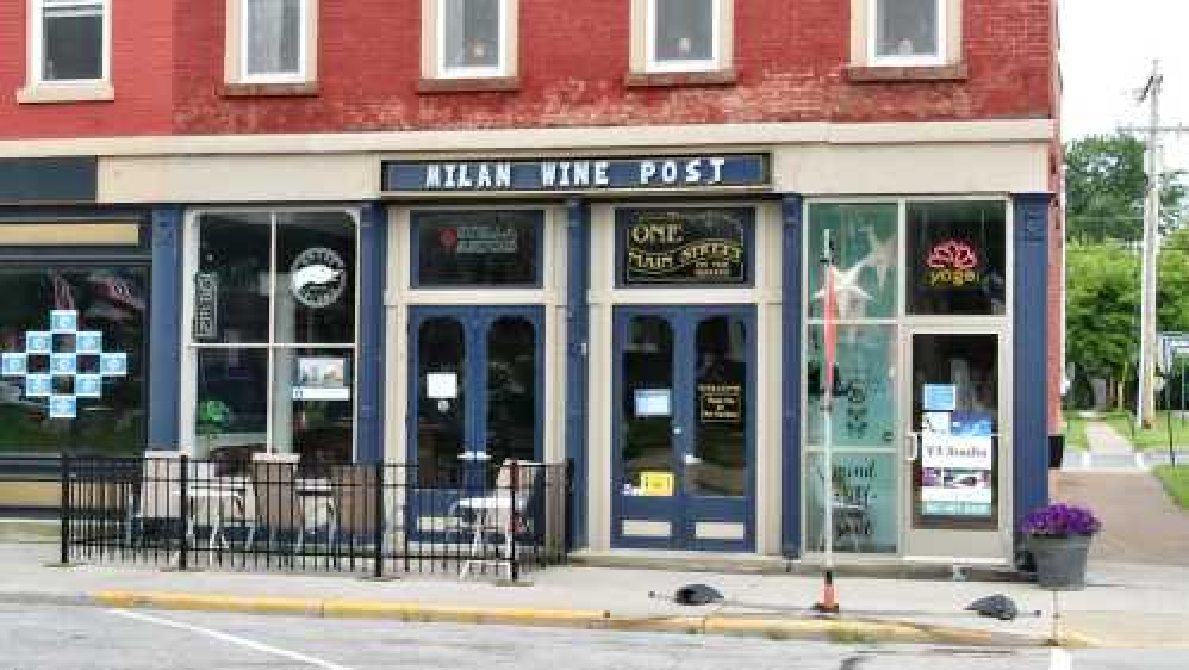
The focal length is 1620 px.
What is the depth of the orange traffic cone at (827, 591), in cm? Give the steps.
Edge pixels: (826, 569), (826, 614)
Physical size ≈ 37.1 cm
Apparent size = 614 - 569 = 45 px
Distance from the camera = focal length * physical size / apparent size = 1620 * 37.1 / 45 = 1335.6 cm
